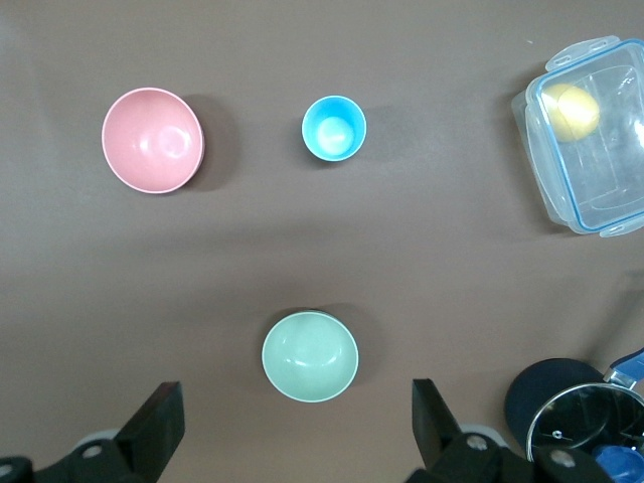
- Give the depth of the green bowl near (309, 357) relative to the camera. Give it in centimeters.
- 59.0 centimeters
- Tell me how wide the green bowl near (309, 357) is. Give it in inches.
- 5.5 inches
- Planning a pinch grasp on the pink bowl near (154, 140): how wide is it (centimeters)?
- 13.5 centimeters
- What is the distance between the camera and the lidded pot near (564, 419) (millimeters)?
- 511 millimeters
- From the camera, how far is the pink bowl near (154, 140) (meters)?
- 0.541 meters
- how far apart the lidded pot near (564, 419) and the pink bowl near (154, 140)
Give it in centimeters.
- 67.2 centimeters
